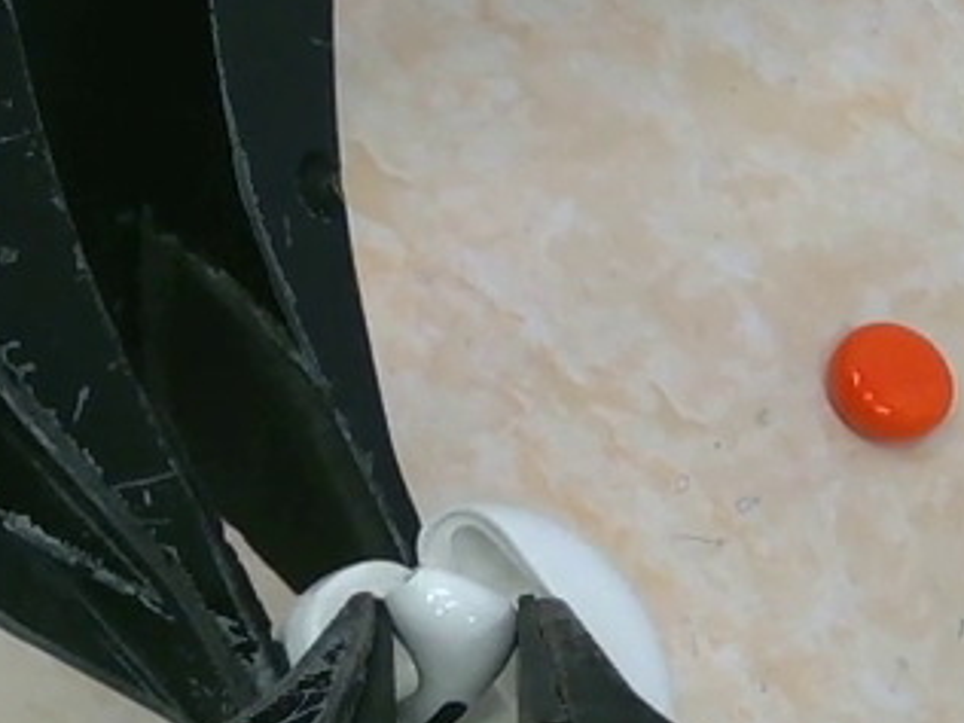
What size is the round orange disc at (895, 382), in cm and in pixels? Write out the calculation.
Real size ≈ 4.9 cm
Endpoints: (828, 382), (953, 382)
Size in the image = 953 - 828 = 125 px
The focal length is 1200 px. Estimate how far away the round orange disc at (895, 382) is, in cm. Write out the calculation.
Depth = focal length × real size / size in the image = 1200 × 4.9 / 125 = 47.0 cm
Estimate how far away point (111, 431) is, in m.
0.141
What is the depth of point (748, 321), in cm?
47.5
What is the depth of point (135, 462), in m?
0.143
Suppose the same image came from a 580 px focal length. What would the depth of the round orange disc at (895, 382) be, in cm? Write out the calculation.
Depth = focal length × real size / size in the image = 580 × 4.9 / 125 = 22.7 cm
